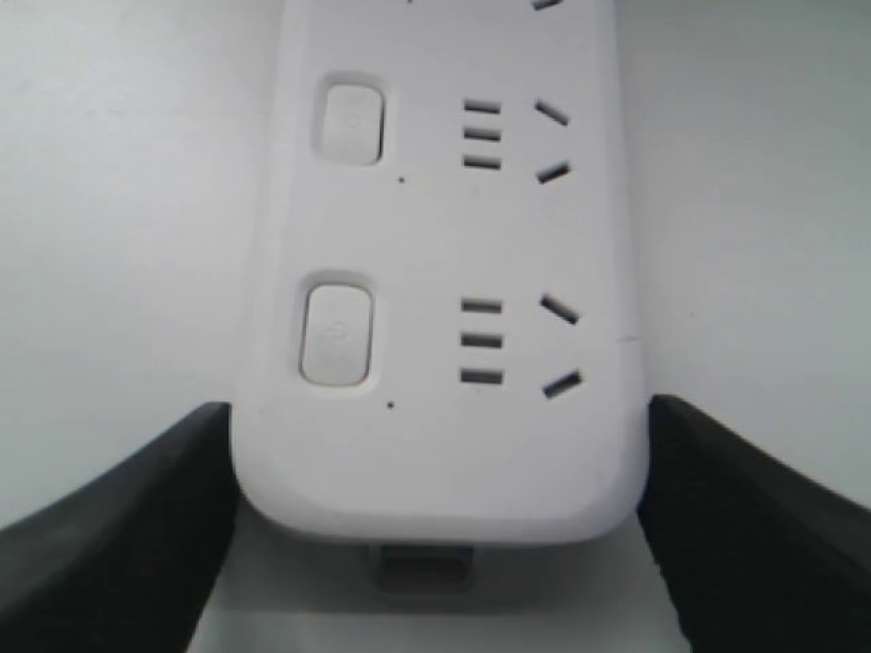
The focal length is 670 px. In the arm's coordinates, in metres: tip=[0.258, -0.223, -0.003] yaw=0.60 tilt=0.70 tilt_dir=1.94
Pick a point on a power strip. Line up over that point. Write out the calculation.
Power strip: at (442, 388)
Going straight down, the gripper lands at: (442, 474)
Error right in the picture ≈ -0.002 m
Error up in the picture ≈ 0.013 m
Picture right, in the arm's axes = (cos(yaw), sin(yaw)) = (cos(0.60), sin(0.60)) = (0.825, 0.565)
Picture up, in the arm's axes = (-sin(yaw), cos(yaw)) = (-0.565, 0.825)
Move = error right · picture right + error up · picture up = -0.002 · (0.825, 0.565) + 0.013 · (-0.565, 0.825) = (-0.009, 0.010) m
New position = tip + move = (0.258, -0.223) + (-0.009, 0.010) = (0.249, -0.213) m
Distance to move = √((-0.009)² + 0.010²) = 0.013 m
Already lined up (within 0.02 m)? 0.013 < 0.02, so yes
